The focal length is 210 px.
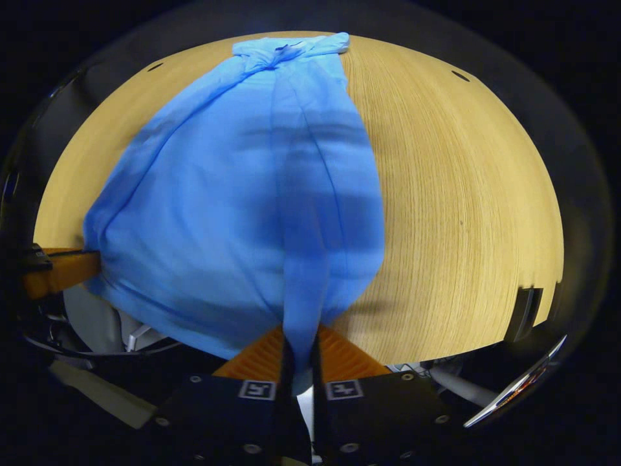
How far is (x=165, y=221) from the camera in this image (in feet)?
0.458

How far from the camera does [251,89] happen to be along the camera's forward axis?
0.175 m

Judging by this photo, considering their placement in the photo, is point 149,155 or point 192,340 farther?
point 149,155

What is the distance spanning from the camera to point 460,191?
6.12 inches

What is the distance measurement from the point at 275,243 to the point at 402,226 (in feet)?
0.312

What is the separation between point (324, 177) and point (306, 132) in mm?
53

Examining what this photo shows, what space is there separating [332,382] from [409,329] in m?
0.092

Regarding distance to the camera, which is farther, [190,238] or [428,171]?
[428,171]

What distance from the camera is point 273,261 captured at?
0.448 ft

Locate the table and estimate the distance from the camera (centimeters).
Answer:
(464,213), 15.0 centimeters

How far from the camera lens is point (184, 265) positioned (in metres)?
0.135

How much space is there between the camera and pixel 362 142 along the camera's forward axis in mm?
155

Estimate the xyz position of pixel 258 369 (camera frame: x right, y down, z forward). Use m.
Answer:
(-0.024, 0.076, 0.079)

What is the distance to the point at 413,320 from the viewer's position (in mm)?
130

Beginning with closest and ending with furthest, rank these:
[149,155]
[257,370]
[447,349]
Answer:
[257,370] < [447,349] < [149,155]

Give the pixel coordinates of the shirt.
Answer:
(231,207)

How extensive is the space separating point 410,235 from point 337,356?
108 millimetres

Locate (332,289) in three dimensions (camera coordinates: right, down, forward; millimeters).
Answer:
(15, 43, 133)

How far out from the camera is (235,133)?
0.159 metres
